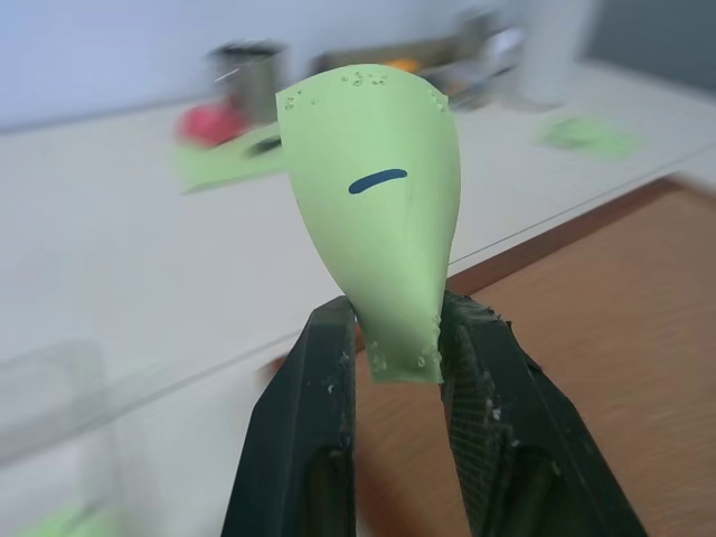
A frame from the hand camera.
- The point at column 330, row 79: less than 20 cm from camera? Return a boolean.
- True
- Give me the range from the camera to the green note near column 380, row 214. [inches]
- 3.4 in.
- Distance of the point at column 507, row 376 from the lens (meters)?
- 0.066 m.
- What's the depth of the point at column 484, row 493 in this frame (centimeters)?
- 6.6 cm.
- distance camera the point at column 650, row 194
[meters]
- 0.355 m.
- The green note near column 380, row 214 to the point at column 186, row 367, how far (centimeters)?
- 18.0 cm.
